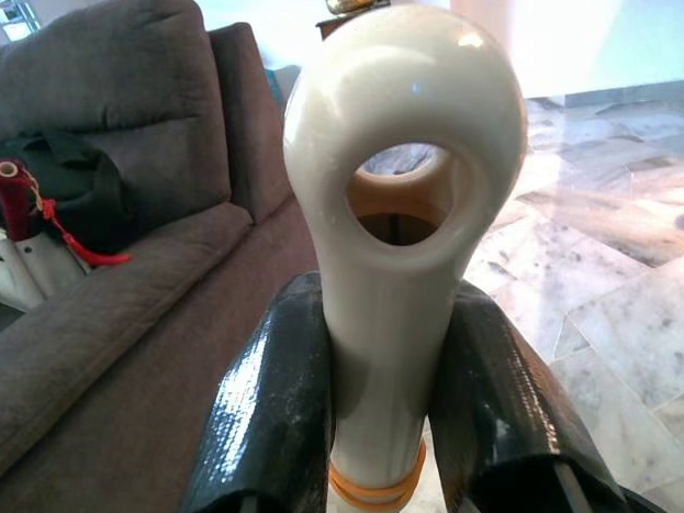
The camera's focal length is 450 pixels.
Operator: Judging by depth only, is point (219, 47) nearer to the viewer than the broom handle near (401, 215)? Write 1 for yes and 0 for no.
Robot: 0
